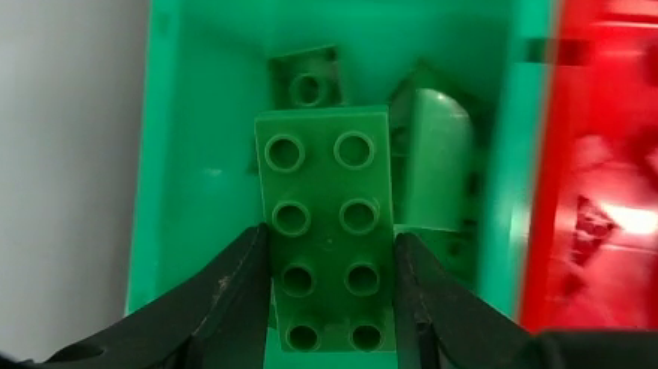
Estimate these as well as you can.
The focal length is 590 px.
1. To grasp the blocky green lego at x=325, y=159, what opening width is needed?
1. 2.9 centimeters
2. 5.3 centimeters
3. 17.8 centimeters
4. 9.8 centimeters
1.
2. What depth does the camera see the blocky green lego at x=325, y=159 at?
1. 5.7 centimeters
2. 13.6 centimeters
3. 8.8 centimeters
2.
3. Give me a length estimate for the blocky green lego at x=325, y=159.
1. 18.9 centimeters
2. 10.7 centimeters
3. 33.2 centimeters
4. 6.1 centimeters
4.
